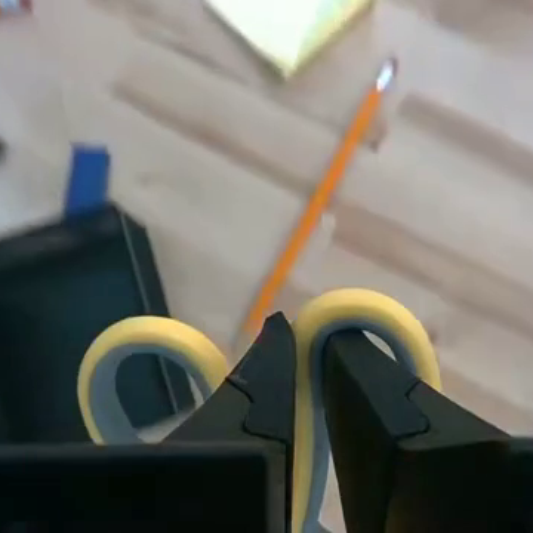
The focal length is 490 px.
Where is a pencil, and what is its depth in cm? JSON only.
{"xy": [357, 131], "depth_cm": 27.3}
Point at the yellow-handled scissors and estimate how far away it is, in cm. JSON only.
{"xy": [360, 310], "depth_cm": 9.8}
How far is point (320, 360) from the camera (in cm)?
9.8
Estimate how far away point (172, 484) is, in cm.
3.4
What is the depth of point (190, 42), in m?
0.287
